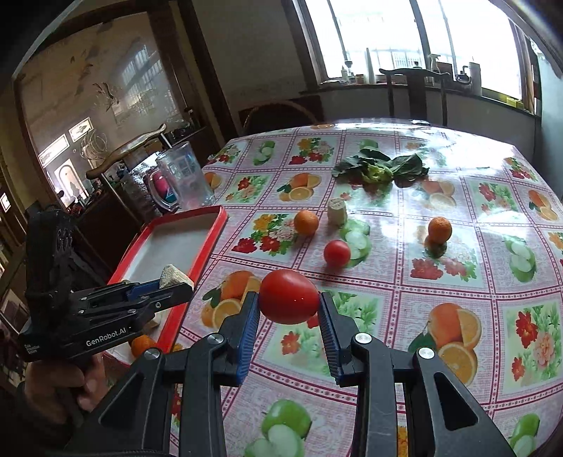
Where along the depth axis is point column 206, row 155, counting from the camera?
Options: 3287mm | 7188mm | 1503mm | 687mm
1503mm

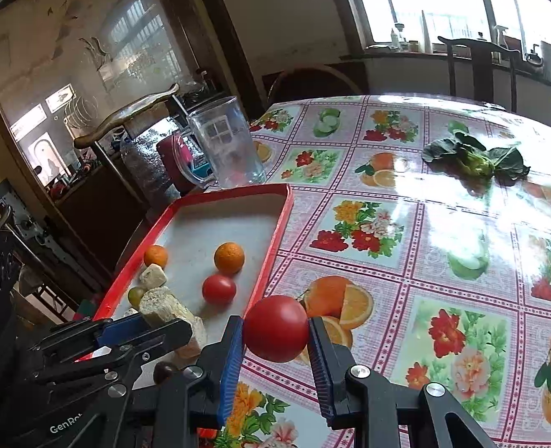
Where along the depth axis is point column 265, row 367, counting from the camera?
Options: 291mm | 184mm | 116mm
184mm

